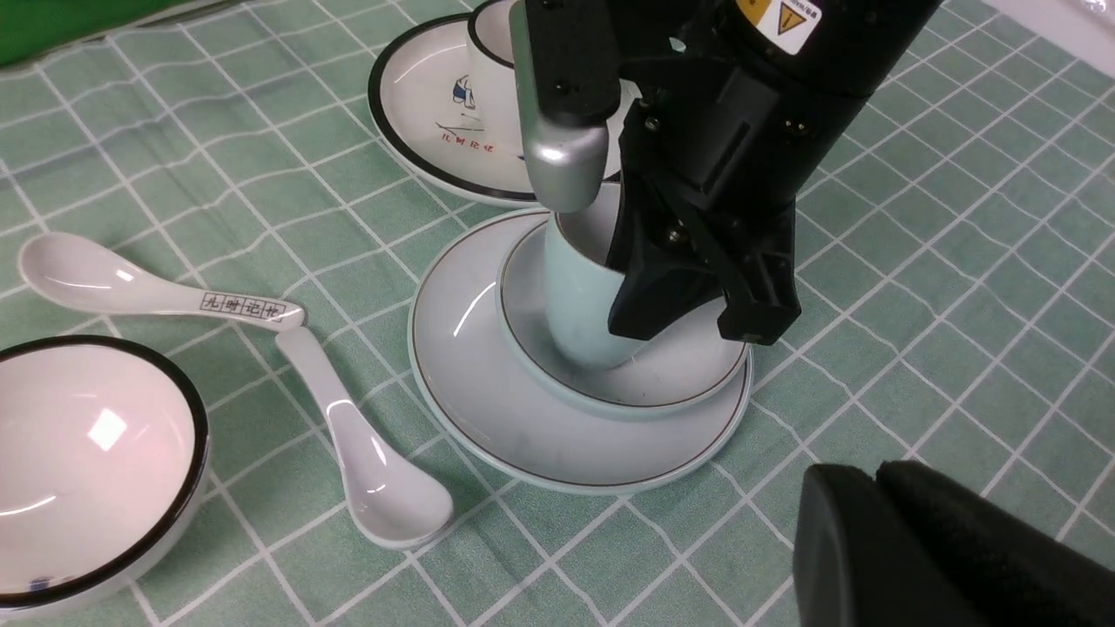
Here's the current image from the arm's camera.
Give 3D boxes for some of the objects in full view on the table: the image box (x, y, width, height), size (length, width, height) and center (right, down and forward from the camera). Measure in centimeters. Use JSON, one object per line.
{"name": "white ceramic spoon", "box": [276, 327, 177, 222], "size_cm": [13.7, 3.6, 2.4], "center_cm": [-9.9, 5.5, 36.9]}
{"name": "white ceramic spoon", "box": [18, 233, 287, 99], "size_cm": [13.3, 3.2, 2.4], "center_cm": [-19.8, -1.1, 40.1]}

